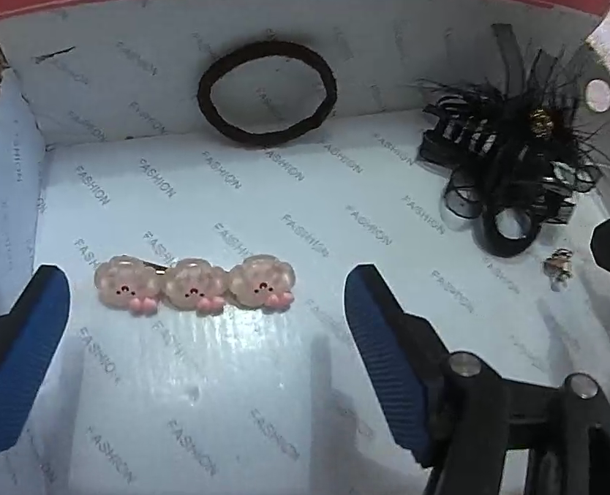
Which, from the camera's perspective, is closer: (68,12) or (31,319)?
(31,319)

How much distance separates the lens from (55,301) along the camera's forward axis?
99mm

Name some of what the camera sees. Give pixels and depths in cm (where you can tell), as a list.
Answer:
- black hair tie (266, 92)
- pink hair clip (195, 282): 14.4 cm
- white-lined open box (19, 163): 13.3 cm

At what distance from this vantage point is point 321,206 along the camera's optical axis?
179 mm

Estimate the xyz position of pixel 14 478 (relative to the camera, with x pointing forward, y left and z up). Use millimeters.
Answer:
(95, 74, -70)

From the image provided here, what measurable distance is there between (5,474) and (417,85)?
0.705 feet

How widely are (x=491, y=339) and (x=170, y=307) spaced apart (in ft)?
0.41

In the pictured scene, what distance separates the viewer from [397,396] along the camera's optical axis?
0.09 metres

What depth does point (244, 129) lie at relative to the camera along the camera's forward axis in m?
0.19

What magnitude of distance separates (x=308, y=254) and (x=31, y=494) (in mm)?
127

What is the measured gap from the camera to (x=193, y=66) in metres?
0.15

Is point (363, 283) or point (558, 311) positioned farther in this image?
point (558, 311)

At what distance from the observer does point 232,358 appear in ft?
0.48

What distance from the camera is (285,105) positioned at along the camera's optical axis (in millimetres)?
180

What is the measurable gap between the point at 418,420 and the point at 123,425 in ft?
0.32

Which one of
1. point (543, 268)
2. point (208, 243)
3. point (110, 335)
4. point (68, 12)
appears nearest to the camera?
point (68, 12)

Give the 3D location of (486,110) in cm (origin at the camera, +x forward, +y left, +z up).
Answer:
(17.3, -7.9, 5.3)

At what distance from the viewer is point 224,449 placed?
13.4 cm
